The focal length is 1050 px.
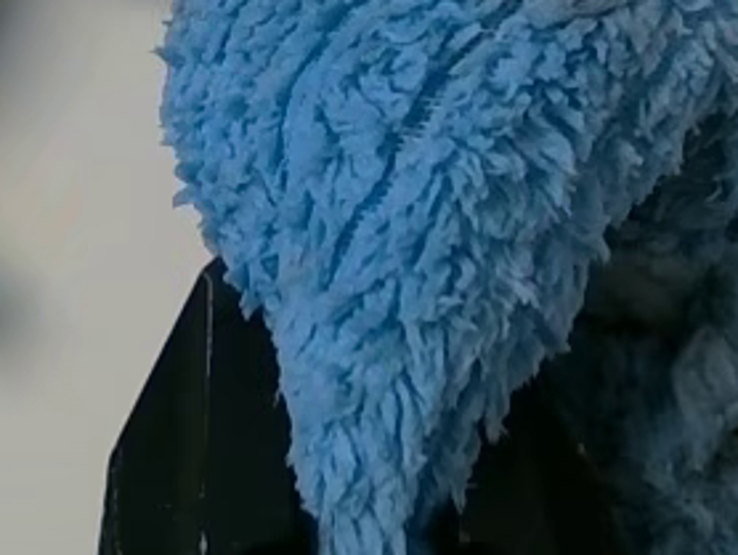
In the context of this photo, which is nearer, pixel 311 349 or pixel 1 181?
pixel 311 349

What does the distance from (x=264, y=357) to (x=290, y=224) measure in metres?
0.01

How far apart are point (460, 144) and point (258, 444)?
0.094ft

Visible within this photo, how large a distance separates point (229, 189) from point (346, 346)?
0.02 m

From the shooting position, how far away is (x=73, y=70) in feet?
0.75

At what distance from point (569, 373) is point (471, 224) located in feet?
0.12

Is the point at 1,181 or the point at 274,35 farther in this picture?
the point at 1,181

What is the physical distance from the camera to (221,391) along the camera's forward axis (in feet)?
0.29

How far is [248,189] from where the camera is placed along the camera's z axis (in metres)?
0.09

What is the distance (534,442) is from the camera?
3.51 inches

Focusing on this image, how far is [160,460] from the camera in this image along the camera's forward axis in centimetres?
8.5

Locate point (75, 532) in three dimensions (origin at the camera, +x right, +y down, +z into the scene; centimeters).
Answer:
(-5.1, 4.4, 17.9)

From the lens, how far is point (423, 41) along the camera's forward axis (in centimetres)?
8.7

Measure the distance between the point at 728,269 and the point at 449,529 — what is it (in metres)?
0.04

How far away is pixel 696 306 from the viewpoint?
0.353 ft

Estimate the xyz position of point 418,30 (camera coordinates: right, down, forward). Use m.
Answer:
(0.004, -0.021, 0.088)

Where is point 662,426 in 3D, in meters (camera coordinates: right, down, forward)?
(0.028, 0.014, 0.105)

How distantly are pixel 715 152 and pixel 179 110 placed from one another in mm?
51

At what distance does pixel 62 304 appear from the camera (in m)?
0.20

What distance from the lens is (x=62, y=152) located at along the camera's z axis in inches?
8.69
